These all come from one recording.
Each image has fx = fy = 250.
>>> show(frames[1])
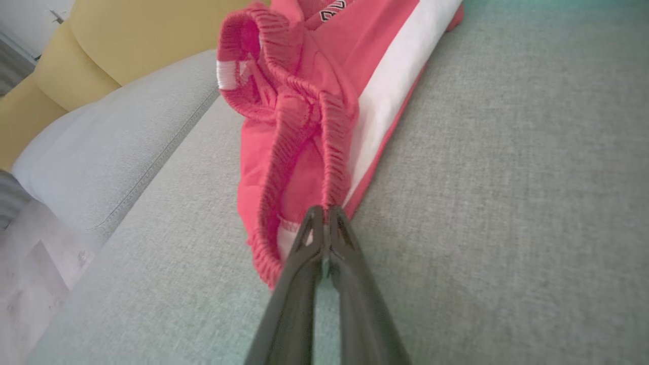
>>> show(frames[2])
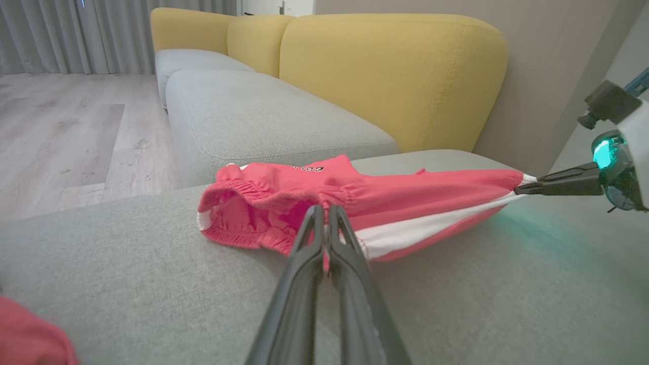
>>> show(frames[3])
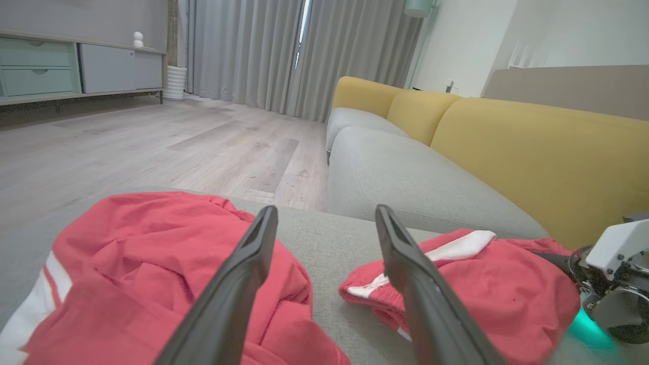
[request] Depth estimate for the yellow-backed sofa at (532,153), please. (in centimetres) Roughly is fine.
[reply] 83
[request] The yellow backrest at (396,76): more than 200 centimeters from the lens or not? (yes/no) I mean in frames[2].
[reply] No
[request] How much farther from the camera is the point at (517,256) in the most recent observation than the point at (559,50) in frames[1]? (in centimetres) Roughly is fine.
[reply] 17
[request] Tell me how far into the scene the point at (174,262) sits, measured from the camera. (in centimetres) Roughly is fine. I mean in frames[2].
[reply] 20
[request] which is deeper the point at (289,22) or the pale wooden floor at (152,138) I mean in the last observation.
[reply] point at (289,22)
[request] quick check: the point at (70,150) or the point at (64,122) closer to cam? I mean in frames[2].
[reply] point at (70,150)
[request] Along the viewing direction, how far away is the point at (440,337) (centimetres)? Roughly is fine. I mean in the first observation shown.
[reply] 8
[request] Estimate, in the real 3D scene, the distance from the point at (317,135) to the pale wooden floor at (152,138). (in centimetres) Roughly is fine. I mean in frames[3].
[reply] 153
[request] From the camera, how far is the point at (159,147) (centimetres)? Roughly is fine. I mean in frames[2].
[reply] 120
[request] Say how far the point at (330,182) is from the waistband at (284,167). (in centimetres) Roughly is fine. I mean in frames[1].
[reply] 3
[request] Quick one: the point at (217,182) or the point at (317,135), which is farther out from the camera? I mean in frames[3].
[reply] point at (317,135)
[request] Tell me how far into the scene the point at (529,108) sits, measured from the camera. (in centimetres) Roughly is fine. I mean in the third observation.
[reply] 95
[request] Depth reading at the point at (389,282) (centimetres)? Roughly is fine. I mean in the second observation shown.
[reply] 21
